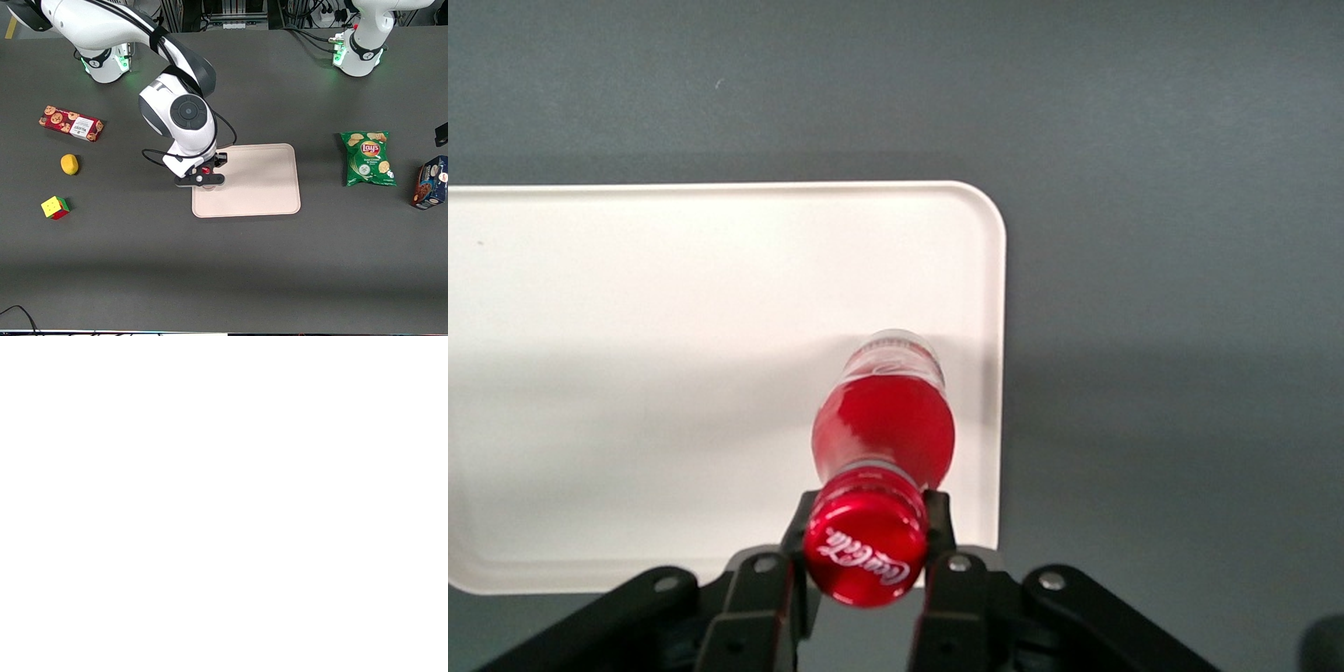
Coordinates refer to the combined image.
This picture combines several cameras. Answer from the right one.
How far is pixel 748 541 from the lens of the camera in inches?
14.15

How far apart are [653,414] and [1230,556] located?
1.320 ft

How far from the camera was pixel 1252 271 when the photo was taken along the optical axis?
0.34 meters

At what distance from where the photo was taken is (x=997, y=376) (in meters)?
0.34

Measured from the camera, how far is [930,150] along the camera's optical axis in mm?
319

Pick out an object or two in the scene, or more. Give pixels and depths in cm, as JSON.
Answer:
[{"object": "coke bottle", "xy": [884, 436], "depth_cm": 17.0}, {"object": "pale beige tray", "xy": [658, 364], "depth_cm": 33.4}]

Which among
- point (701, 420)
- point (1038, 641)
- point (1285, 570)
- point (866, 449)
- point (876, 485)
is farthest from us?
point (1285, 570)

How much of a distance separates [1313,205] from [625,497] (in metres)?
0.47

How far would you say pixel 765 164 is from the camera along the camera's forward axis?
31.8cm

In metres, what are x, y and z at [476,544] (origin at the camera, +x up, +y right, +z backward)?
(-0.137, -0.280, -0.352)

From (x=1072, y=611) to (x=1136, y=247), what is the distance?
28.7 cm

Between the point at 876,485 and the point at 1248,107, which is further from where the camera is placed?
the point at 1248,107

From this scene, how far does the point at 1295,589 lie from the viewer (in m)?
0.38

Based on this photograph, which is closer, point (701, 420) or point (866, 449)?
point (866, 449)

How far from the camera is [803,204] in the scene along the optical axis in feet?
1.05

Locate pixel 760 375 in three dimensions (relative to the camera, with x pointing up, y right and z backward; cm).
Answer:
(-2.4, -8.9, -33.8)

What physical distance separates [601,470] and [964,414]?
0.777 feet

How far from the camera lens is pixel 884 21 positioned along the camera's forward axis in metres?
0.31
